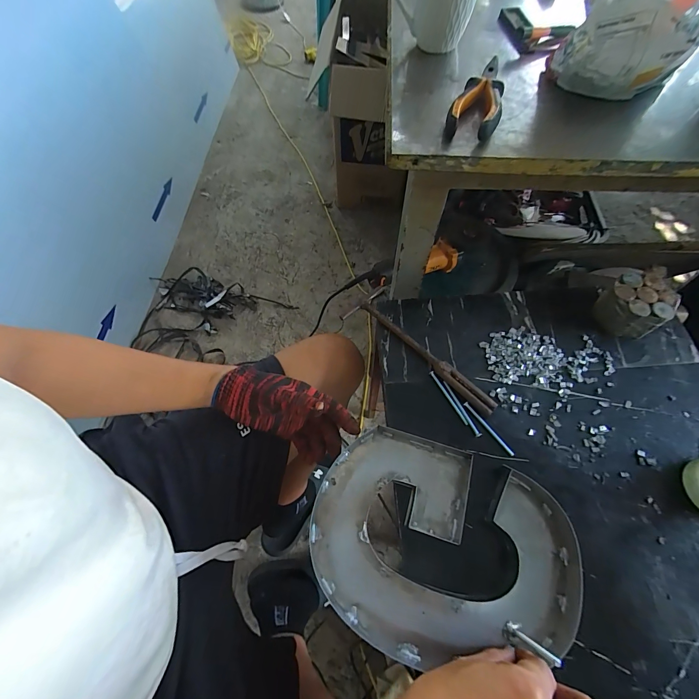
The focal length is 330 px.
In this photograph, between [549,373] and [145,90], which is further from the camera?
[145,90]

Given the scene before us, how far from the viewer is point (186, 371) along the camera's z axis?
0.396 metres

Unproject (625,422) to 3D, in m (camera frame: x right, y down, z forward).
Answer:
(0.329, 0.086, 0.395)

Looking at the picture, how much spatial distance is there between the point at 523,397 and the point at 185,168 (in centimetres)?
144.5

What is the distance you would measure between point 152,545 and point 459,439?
35.0 cm

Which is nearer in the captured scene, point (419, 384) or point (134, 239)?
point (419, 384)

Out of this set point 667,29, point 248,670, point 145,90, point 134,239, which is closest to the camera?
point 667,29

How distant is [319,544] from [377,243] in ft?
3.614

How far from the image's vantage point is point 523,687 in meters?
0.224

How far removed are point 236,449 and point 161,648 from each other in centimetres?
20.0

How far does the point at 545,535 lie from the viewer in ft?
1.138

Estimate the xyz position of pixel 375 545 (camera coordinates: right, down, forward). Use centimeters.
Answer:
(2.7, 20.4, 34.5)

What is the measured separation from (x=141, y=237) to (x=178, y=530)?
3.792 feet

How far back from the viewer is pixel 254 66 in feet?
5.982

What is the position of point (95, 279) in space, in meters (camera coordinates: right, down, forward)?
(-0.866, -0.239, 1.133)

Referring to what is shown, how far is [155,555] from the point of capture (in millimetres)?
336

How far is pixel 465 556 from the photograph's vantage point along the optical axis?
0.337 m

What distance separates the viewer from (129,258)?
1177mm

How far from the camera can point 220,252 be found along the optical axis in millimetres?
1290

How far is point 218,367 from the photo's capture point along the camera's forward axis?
40.9cm

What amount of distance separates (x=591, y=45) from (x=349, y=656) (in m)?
1.128

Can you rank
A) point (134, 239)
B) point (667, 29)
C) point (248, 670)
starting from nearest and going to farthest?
1. point (667, 29)
2. point (248, 670)
3. point (134, 239)

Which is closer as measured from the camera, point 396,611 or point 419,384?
point 396,611
